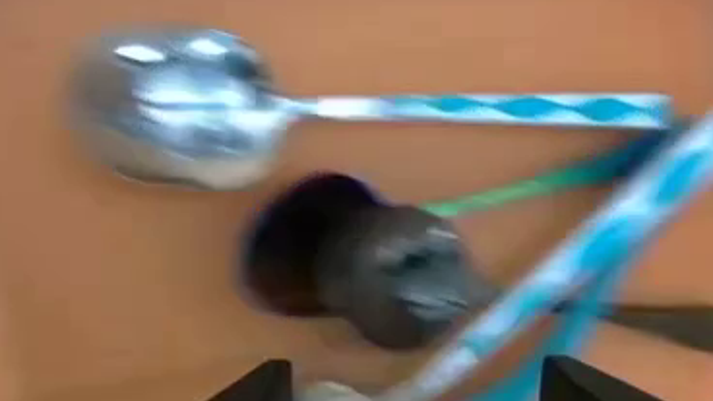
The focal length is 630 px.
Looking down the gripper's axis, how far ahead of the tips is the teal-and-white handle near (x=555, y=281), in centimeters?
Roughly 7.9cm ahead of the tips.

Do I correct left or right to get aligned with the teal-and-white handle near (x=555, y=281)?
Pretty sure it's right.

